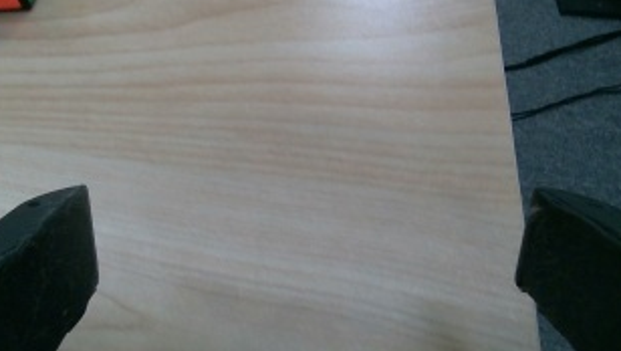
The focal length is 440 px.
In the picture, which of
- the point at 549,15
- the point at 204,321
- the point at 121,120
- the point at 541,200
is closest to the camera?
the point at 541,200

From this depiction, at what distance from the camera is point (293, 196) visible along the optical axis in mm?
137

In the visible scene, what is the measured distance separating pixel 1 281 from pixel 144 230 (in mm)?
73

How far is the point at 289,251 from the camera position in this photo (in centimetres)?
12.8

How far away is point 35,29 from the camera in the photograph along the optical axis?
0.17 metres

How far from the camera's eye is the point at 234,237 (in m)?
0.13

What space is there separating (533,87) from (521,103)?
0.07m

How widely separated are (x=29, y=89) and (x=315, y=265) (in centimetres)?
12.5

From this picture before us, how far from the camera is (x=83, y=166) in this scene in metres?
0.14

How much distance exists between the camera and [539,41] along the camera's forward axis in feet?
4.12

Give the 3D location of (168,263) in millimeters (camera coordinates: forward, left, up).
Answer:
(124, 41, -25)

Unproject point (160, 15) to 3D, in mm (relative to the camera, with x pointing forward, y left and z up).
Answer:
(179, 64, 68)

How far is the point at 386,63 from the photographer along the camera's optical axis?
0.17 m

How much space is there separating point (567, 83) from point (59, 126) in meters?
1.28

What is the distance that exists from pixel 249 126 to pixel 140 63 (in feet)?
0.18

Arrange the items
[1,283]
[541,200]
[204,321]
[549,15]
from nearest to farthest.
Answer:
[1,283], [541,200], [204,321], [549,15]

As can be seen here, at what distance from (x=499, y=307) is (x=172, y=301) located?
89 mm

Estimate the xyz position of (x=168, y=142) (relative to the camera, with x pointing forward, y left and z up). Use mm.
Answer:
(146, 49, 11)

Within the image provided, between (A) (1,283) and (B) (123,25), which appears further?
(B) (123,25)

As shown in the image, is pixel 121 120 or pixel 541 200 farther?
pixel 121 120

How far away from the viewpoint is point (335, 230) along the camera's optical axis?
0.13 m

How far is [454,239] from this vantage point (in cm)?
13.3

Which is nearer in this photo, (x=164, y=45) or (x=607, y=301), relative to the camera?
(x=607, y=301)
